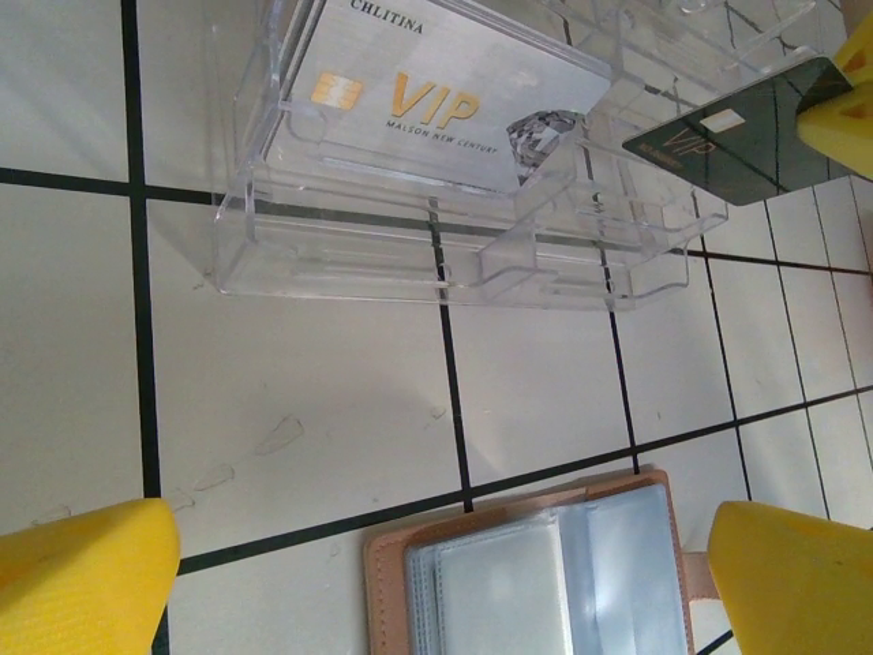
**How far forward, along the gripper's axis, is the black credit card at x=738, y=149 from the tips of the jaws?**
108 mm

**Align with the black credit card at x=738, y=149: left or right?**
right

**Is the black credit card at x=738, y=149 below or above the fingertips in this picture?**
above

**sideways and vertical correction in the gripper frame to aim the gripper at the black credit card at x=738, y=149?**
right by 94 mm, up by 49 mm

